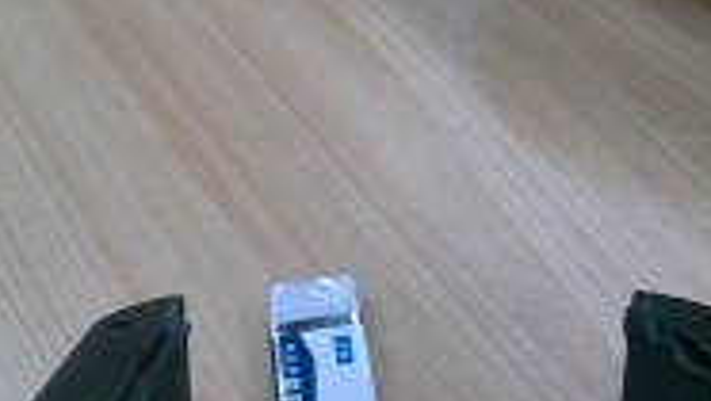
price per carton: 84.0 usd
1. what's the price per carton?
84.0 usd
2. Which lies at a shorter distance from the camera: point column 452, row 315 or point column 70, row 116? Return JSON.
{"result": "point column 452, row 315"}
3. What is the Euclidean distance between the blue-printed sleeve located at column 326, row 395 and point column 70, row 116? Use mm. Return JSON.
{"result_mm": 99}
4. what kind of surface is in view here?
it's a light surface with a wood grain running diagonally across it.
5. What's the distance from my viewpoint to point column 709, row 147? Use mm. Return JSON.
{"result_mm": 183}
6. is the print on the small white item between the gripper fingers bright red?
no, it's blue
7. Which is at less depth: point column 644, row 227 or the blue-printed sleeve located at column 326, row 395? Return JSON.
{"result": "blue-printed sleeve located at column 326, row 395"}
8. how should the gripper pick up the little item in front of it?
close the fingers gently on its two long sides and lift it straight up.
